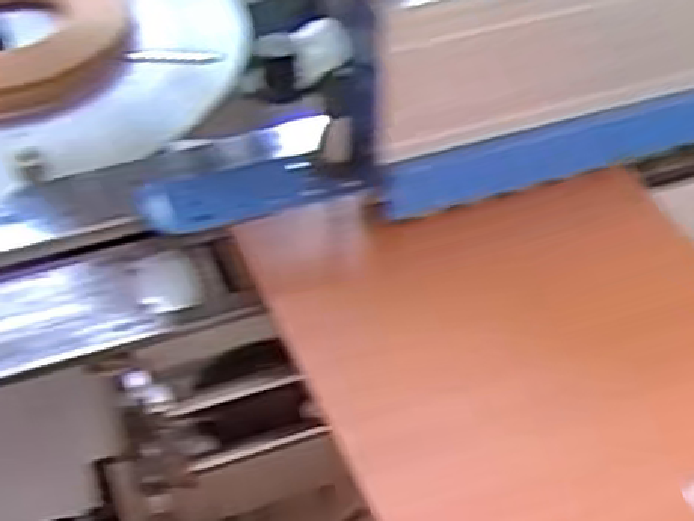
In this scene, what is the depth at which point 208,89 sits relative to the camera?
1.26 meters

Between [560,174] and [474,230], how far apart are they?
106 millimetres

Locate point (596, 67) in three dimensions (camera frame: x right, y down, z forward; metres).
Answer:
(0.224, -0.173, 0.979)

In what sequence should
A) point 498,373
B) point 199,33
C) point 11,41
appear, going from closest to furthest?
point 498,373 → point 11,41 → point 199,33

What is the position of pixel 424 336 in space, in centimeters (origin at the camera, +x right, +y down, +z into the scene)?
(6.3, 6.2, 88.6)

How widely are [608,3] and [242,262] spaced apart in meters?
0.39

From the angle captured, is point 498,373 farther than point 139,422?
No

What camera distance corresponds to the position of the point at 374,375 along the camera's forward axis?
852mm

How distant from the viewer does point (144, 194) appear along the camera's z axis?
1.01 metres

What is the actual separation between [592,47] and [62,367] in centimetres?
53.7

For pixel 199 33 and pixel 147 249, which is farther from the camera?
pixel 199 33

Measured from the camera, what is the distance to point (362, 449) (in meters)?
0.81

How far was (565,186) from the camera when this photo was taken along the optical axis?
104.5 centimetres

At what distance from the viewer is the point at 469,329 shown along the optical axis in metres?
0.90

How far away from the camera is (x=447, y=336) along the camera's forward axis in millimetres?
887

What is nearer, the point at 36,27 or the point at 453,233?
the point at 453,233

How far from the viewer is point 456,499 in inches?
30.59

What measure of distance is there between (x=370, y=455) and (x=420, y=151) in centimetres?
29.9

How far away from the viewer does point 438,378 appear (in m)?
0.85

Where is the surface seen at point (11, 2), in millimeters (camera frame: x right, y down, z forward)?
(-421, -324, 1353)

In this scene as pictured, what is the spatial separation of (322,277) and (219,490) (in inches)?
11.93

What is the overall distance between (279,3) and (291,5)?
0.03m

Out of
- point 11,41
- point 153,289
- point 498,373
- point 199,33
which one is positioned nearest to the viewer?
point 498,373
